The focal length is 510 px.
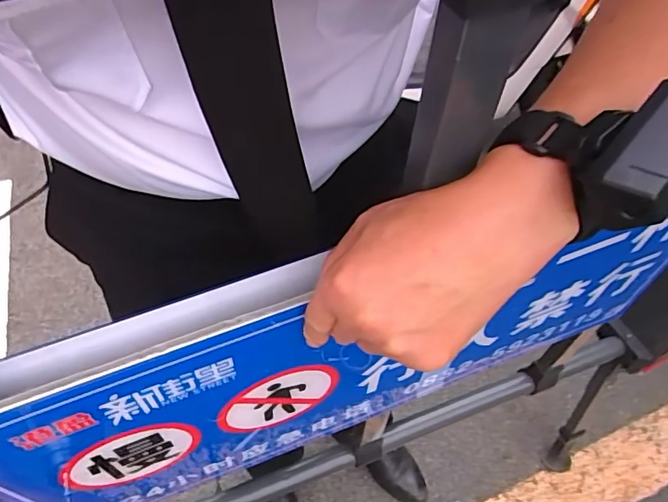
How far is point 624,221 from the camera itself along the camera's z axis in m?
0.251

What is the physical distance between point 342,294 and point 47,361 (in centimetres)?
19.0

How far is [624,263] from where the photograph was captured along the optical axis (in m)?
0.550

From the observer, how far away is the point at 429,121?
28.4 cm

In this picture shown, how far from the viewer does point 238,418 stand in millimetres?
430

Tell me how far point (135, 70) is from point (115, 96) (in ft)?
0.065

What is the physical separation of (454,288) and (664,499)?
122.1cm

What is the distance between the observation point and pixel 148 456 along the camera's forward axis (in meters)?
0.415

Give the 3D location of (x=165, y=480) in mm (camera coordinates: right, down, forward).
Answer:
(-169, 229, 482)

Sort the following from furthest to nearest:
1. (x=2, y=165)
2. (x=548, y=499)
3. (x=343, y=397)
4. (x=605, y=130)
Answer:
(x=2, y=165) → (x=548, y=499) → (x=343, y=397) → (x=605, y=130)

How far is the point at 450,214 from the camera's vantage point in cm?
27.6

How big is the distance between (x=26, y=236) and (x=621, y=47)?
182.6 centimetres

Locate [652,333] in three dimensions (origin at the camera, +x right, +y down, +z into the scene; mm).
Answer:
(558, 149, 934)

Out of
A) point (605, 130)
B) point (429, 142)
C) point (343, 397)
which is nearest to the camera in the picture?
point (605, 130)

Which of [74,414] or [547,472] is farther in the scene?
[547,472]

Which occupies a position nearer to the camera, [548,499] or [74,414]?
[74,414]

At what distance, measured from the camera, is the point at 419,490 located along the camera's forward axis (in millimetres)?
1122

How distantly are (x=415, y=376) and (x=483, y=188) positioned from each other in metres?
0.317

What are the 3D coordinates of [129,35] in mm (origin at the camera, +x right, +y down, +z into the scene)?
(-113, -117, 283)

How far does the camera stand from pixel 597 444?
4.140 feet

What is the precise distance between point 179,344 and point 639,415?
1339 millimetres

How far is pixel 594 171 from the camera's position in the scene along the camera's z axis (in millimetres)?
245

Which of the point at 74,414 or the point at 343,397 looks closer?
the point at 74,414
